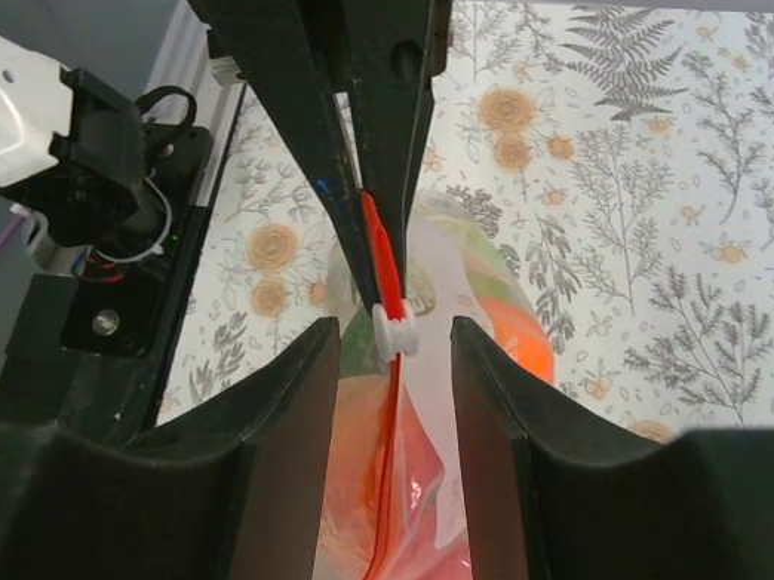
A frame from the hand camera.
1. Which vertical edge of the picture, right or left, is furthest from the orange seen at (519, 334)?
Left.
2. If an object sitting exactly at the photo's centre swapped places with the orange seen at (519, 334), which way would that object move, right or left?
Right.
